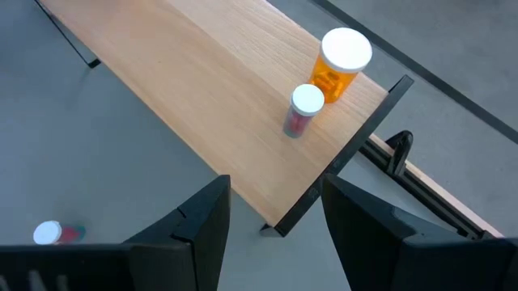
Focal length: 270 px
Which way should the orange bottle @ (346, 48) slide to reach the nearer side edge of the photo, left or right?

right

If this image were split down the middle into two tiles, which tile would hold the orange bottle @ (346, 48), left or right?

right

